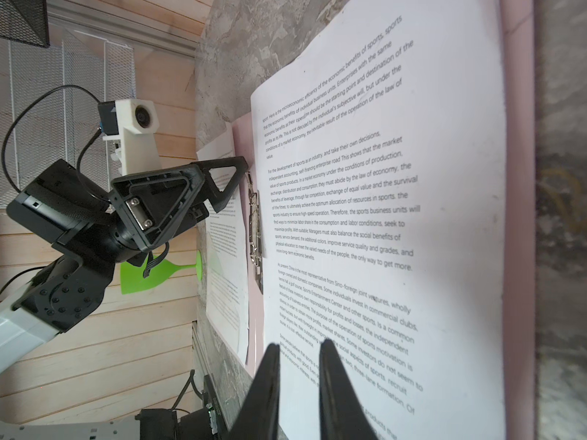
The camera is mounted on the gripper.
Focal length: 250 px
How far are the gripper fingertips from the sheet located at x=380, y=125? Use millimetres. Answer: 111
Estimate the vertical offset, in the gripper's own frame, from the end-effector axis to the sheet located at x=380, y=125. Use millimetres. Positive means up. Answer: 69
